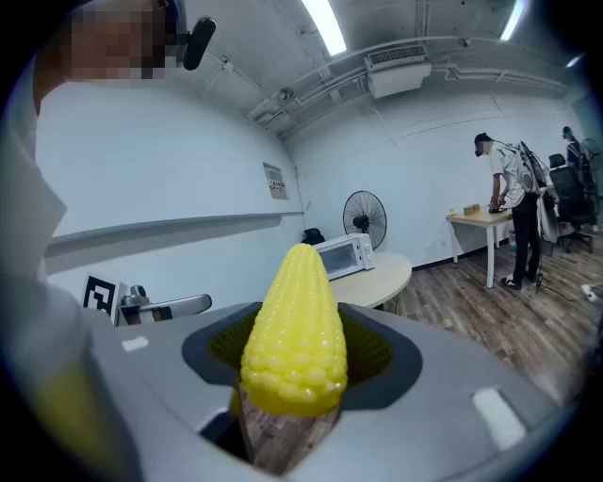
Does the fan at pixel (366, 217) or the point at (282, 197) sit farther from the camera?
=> point at (282, 197)
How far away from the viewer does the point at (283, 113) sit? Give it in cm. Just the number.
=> 184.4
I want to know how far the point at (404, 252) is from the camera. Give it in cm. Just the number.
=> 201.9
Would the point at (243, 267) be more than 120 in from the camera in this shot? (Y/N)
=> N
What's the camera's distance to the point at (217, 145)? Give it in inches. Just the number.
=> 46.0
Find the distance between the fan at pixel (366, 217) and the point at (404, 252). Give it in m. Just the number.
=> 1.016
